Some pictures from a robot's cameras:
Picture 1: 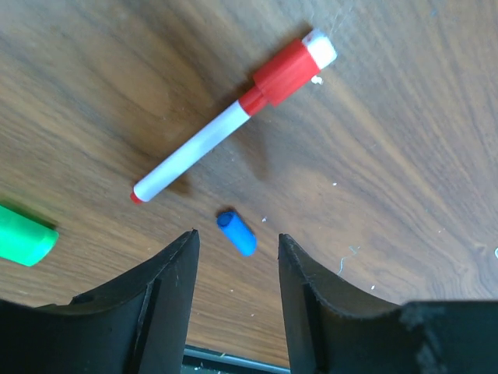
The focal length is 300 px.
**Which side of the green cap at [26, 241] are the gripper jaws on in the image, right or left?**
right

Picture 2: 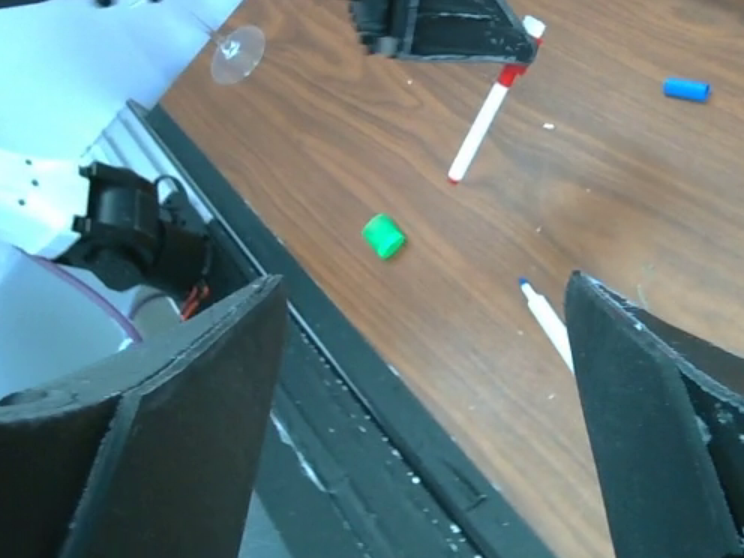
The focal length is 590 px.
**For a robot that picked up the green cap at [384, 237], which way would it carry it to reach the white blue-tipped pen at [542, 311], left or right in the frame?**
right

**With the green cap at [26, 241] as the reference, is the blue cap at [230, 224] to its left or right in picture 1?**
right

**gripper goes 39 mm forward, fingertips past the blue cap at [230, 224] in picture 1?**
Yep

